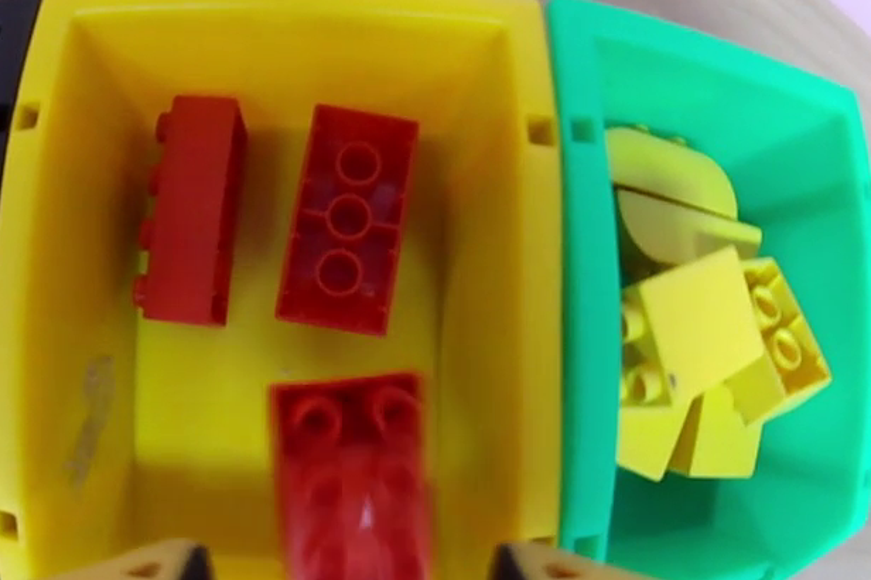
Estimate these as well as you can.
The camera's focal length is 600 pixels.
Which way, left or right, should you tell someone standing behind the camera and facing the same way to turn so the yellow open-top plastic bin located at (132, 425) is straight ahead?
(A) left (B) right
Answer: (A) left
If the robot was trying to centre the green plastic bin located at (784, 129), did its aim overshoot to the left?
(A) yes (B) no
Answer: (A) yes
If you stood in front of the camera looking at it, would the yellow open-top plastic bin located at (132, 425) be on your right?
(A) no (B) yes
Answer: (B) yes
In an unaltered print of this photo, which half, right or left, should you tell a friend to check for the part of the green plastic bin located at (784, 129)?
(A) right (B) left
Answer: (A) right
